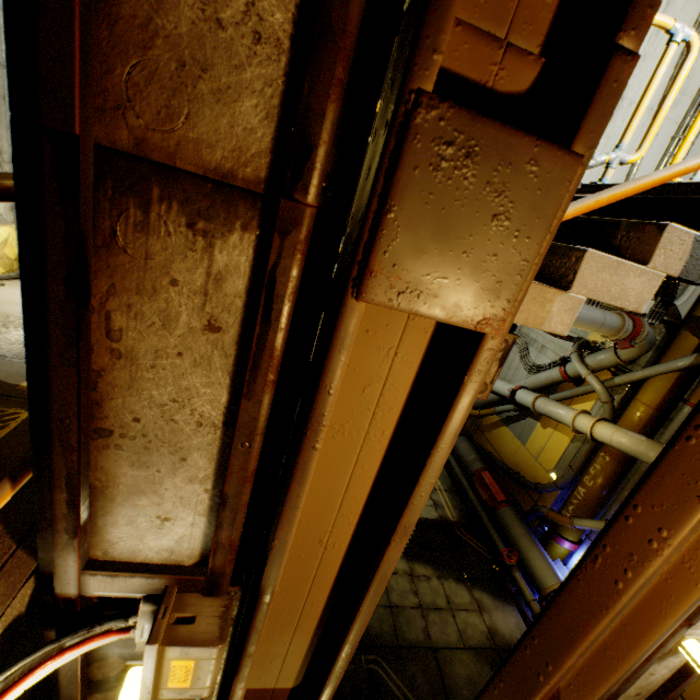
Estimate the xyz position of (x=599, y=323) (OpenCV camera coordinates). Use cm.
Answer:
(516, -55, 723)

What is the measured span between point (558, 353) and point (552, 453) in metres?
3.13

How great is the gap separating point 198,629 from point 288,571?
16.5 inches

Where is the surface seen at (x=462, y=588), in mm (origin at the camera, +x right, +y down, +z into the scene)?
(2738, 5836, 8547)

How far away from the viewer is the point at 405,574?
8.47 m

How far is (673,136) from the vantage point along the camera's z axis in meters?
6.41

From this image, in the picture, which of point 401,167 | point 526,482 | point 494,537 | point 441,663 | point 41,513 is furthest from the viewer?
point 526,482

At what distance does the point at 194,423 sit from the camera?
3.60ft

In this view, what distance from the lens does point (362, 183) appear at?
969 mm

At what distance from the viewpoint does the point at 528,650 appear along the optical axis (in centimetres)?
215

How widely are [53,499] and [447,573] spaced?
9919 millimetres

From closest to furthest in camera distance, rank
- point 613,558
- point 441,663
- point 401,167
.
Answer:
point 401,167, point 613,558, point 441,663

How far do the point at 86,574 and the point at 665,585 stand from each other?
2787 millimetres

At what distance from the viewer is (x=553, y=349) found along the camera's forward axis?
452 inches

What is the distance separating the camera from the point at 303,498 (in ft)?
3.87

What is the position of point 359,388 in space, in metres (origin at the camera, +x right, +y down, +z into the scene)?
(0.03, 0.14, 1.23)

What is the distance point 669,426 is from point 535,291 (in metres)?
8.87

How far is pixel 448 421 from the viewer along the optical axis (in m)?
1.12

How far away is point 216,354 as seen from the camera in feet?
3.33

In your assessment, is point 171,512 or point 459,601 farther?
point 459,601

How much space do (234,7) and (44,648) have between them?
1.87 meters

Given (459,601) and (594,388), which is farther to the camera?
(594,388)

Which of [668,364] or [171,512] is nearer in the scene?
[171,512]
